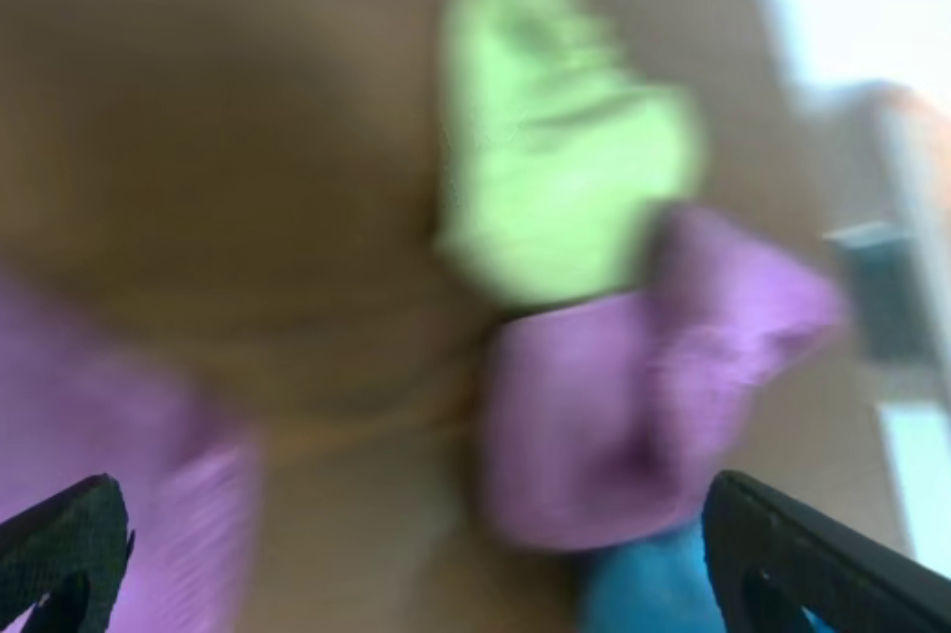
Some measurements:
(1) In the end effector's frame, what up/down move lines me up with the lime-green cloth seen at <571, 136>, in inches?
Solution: up by 0.9 in
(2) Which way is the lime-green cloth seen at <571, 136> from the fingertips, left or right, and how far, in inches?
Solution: right by 3.1 in
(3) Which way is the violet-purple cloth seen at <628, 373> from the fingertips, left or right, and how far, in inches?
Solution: right by 4.1 in
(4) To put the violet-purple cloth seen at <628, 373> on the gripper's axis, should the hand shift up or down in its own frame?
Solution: down
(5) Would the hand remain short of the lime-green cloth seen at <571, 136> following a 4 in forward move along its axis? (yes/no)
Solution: yes
